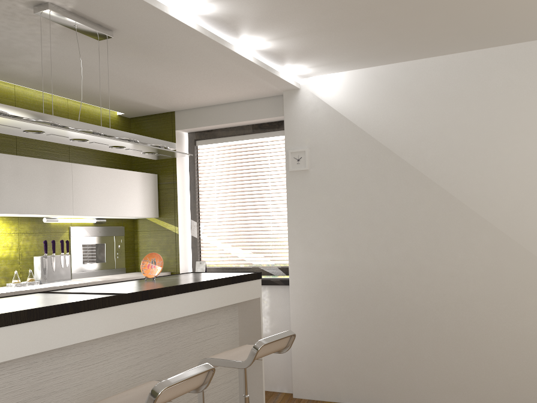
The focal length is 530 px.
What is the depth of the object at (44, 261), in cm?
430.4
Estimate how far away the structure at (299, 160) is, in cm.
457.2
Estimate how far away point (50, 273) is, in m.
4.36
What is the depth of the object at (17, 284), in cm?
409.9
